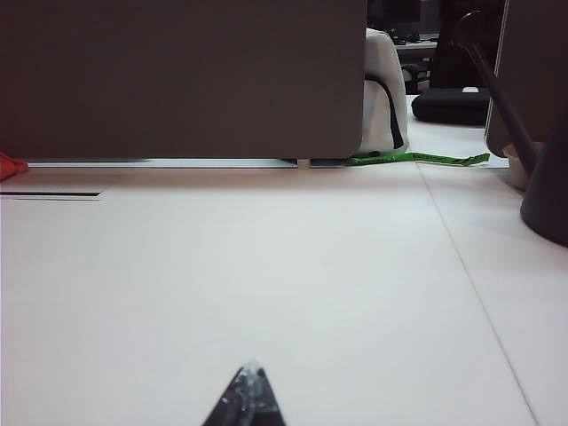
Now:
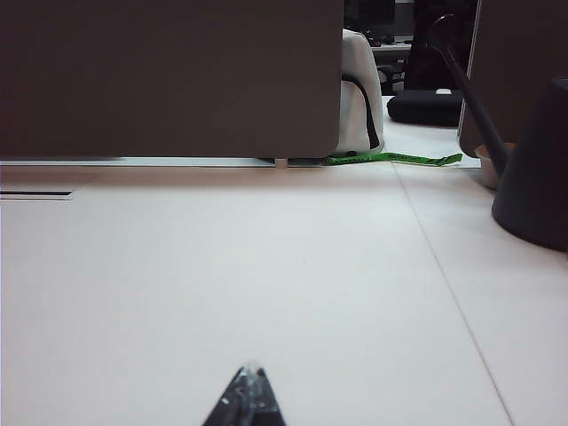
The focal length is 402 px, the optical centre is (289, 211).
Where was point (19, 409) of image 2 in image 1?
[48, 403]
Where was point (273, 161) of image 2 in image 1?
[296, 161]
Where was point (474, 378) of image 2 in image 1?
[500, 384]
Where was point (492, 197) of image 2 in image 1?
[520, 198]
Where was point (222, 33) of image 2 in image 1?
[245, 35]
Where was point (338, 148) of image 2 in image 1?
[361, 148]
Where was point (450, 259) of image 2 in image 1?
[476, 261]
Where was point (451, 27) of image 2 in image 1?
[478, 25]
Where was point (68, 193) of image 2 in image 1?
[96, 194]
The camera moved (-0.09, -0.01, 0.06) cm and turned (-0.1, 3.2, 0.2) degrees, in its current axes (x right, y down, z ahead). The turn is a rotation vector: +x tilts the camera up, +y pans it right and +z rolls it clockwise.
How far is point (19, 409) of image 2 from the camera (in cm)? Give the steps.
Same point in image 1: (48, 403)
Lens distortion: small
Without the rotation = (48, 403) rotated by (0.1, -3.2, -0.2) degrees = (17, 410)
Parallax in x = 17 − 19 = -2 px, too small to triangulate
Estimated depth ≈ 28.1 cm
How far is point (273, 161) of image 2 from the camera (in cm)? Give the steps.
Same point in image 1: (296, 161)
Lens distortion: small
Without the rotation = (296, 161) rotated by (0.1, -3.2, -0.2) degrees = (273, 160)
Parallax in y = 160 − 161 = -1 px, too small to triangulate
Estimated depth ≈ 75.4 cm
